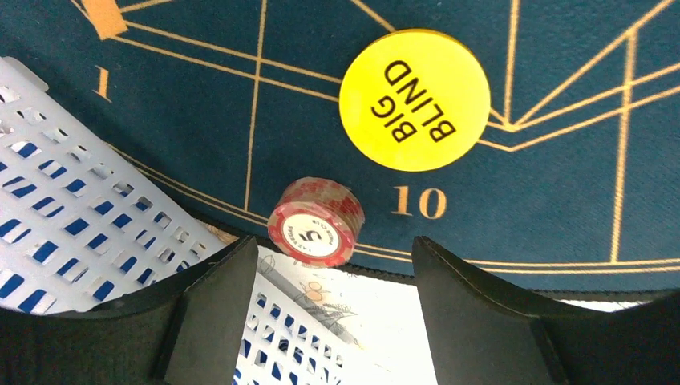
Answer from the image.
**Question:** Is the spot at pixel (114, 306) less than 0.1 meters away from where the picture was taken?
A. No
B. Yes
**Answer:** B

**Question:** From this vantage point, how far off is the spot at pixel (164, 282)?
A. 0.051 meters
B. 0.029 meters
C. 0.092 meters
**Answer:** C

**Question:** Please compute the straight-line distance between the spot at pixel (164, 282) and the spot at pixel (386, 59).
A. 0.063 meters
B. 0.093 meters
C. 0.043 meters
**Answer:** B

**Question:** Is the spot at pixel (386, 59) or is the spot at pixel (113, 87) the farther one from the camera?
A. the spot at pixel (113, 87)
B. the spot at pixel (386, 59)
**Answer:** A

**Question:** Does the spot at pixel (253, 24) or the spot at pixel (31, 64) sit farther from the camera?
A. the spot at pixel (31, 64)
B. the spot at pixel (253, 24)
**Answer:** A

**Question:** Tell me the distance between the camera and the spot at pixel (119, 38).
A. 0.643 meters
B. 0.295 meters
C. 0.135 meters
D. 1.404 meters
**Answer:** C

